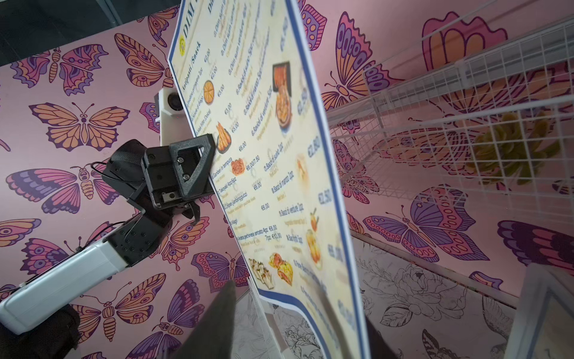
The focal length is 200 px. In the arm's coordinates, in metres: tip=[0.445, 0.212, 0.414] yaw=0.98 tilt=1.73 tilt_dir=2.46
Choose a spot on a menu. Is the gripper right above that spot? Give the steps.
Menu: at (242, 66)
Going straight down, the gripper lands: below the picture
Error right in the picture ≈ 0.025 m
Error up in the picture ≈ 0.065 m
Picture right, in the arm's axes = (cos(yaw), sin(yaw)) = (cos(0.98), sin(0.98)) = (0.557, 0.830)
Picture up, in the arm's axes = (-sin(yaw), cos(yaw)) = (-0.830, 0.557)
Move = error right × picture right + error up × picture up = 0.025 × (0.557, 0.830) + 0.065 × (-0.830, 0.557) = (-0.040, 0.057) m
New position = tip + move = (0.445, 0.212) + (-0.040, 0.057) = (0.405, 0.269) m
Distance to move = √((-0.040)² + 0.057²) = 0.070 m
Lined up (within 0.02 m)? 0.070 ≥ 0.02, so no
